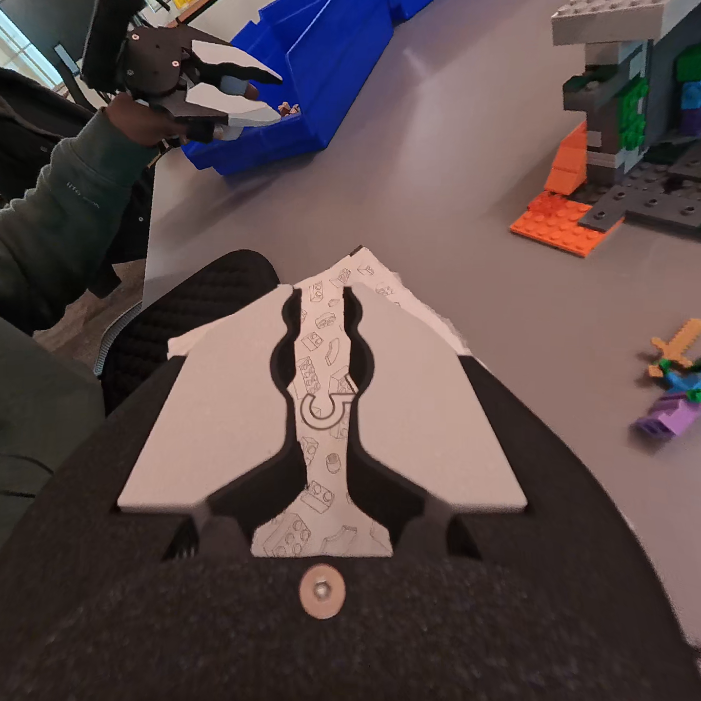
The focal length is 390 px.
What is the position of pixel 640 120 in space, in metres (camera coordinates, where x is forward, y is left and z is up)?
(0.204, -0.148, 0.119)

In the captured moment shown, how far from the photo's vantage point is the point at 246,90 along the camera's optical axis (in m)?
0.41

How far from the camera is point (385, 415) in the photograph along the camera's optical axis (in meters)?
0.08

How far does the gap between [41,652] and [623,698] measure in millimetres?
63

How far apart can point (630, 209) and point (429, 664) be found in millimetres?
245

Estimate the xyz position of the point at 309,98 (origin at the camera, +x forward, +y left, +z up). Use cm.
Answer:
(38.3, 4.4, 26.3)

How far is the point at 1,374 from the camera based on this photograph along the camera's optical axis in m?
0.25

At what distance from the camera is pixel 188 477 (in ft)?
0.22

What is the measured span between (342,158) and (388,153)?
5.9 centimetres

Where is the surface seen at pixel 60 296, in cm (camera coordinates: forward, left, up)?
(42.8, 34.0, 6.3)

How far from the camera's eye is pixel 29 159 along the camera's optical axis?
1006 millimetres

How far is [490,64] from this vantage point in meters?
0.37

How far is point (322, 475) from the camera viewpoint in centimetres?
20.3

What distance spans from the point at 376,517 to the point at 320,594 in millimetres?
25

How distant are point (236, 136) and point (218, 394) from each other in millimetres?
404

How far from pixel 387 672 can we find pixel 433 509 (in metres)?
0.02

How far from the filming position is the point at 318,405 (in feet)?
0.74

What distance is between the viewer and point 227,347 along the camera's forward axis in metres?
0.10
